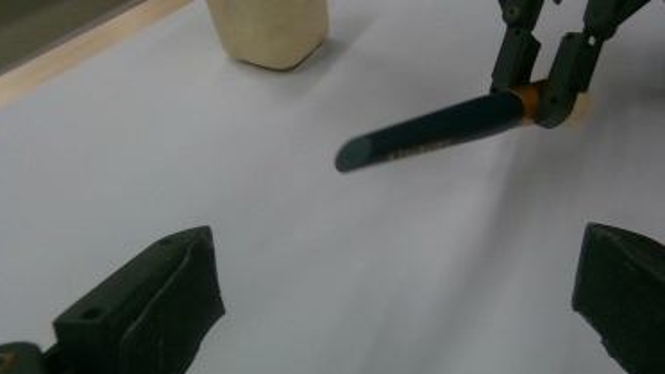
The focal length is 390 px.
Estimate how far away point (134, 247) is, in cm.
23.0
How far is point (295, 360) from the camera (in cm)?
18.6
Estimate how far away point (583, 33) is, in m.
0.165
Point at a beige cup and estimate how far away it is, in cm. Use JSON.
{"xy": [272, 31], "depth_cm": 30.7}
